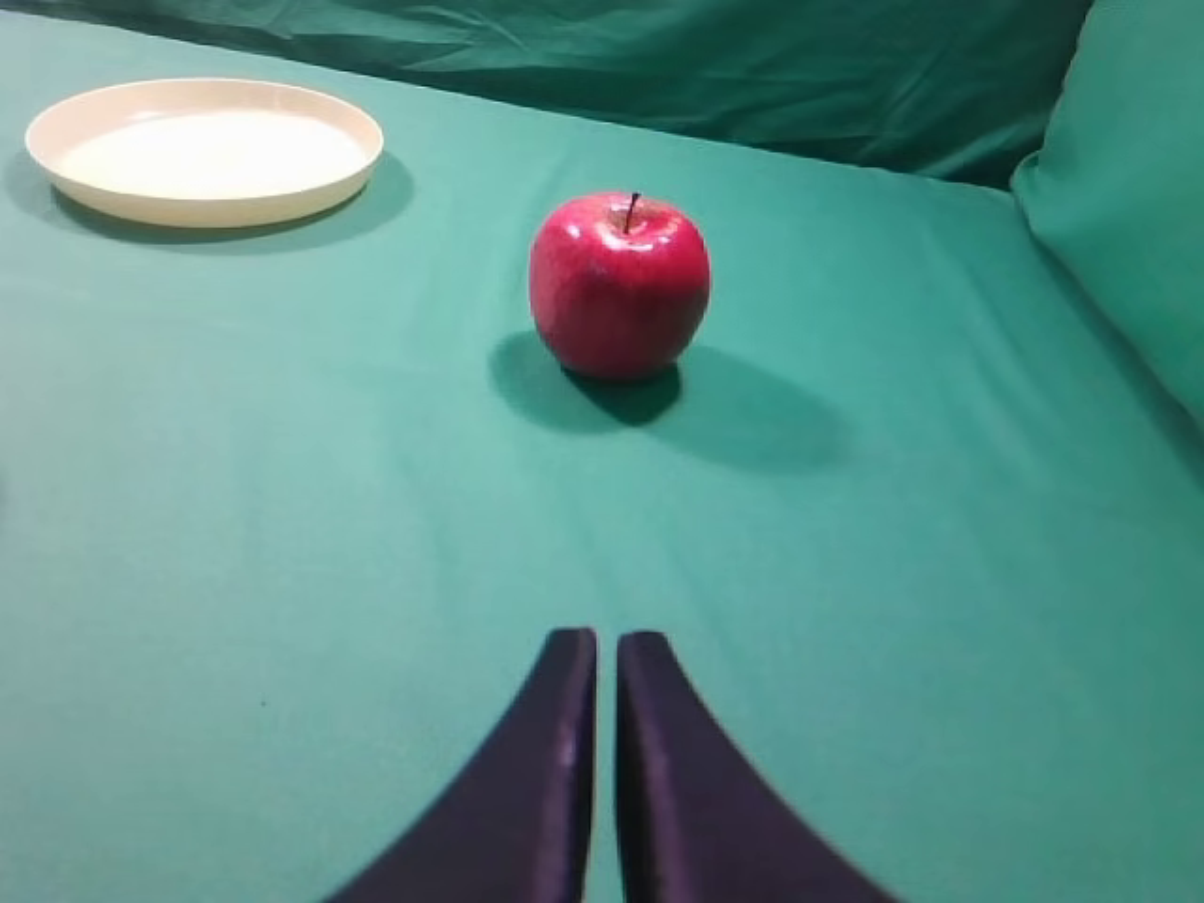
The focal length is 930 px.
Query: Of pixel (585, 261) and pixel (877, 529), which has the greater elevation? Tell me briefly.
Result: Pixel (585, 261) is higher.
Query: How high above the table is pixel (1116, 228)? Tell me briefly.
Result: It's 0.046 meters up.
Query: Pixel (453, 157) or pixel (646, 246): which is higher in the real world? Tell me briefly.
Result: Pixel (646, 246) is higher.
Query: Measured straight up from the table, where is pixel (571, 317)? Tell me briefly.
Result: It's 0.036 meters up.
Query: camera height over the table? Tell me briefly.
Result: It's 0.232 meters up.
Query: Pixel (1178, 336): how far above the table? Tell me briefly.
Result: Its height is 0.034 meters.
